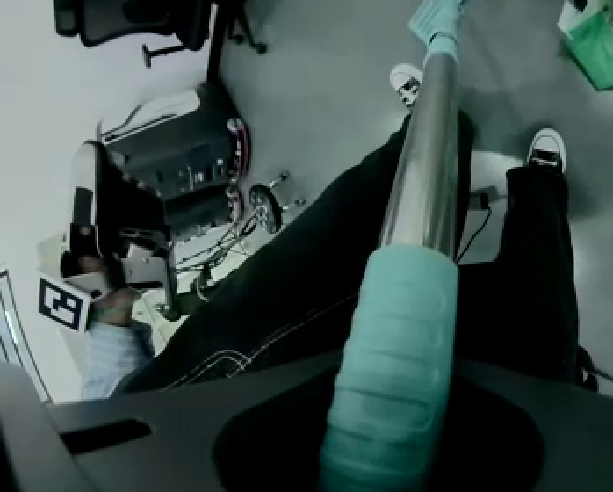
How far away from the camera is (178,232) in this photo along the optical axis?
2.694 m

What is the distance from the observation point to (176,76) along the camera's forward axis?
1.907 meters

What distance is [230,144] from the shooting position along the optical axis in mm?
2002

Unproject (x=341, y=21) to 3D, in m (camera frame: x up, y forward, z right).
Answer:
(0.902, 0.863, 0.085)

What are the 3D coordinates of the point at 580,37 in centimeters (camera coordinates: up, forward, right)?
(42.2, 24.4, 51.8)

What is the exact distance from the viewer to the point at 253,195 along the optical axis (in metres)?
1.798

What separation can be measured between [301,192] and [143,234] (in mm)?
1422

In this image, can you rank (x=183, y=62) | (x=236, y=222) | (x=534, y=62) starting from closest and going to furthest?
(x=534, y=62) → (x=183, y=62) → (x=236, y=222)

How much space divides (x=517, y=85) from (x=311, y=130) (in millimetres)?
1016

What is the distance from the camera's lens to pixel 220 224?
3.006 m

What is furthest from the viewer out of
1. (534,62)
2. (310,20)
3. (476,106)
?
(310,20)

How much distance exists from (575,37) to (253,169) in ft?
7.090

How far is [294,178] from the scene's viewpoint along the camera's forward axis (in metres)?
1.686

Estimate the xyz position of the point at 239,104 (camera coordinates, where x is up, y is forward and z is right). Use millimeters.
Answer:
(1059, 1936, -560)

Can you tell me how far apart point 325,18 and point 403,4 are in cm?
41.7

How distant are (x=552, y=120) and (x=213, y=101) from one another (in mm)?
2246

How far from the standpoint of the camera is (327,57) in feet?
3.323

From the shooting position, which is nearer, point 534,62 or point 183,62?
point 534,62

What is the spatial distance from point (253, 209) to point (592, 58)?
190.9 cm

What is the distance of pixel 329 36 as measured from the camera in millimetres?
952

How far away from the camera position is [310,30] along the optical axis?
3.379ft

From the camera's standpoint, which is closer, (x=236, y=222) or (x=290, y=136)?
(x=290, y=136)

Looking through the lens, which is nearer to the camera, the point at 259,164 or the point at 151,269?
the point at 151,269
